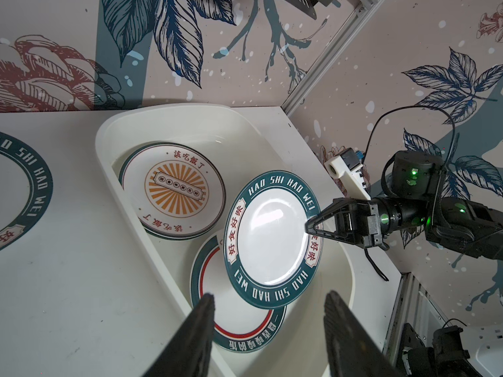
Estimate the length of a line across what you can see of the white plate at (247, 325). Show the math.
True span ≈ 17.0 cm
Opposite edges: (195, 258), (266, 344)
Span in pixels = √((266 − 195)² + (344 − 258)²) = 112 px
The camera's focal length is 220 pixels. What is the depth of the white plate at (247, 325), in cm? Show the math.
Depth = focal length × true span / span in pixels = 220 × 17.0 / 112 = 33.4 cm
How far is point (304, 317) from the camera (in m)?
0.435
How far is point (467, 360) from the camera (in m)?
0.415
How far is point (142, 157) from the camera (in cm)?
38.9
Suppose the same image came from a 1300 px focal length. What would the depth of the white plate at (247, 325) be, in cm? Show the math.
Depth = focal length × true span / span in pixels = 1300 × 17.0 / 112 = 197.3 cm
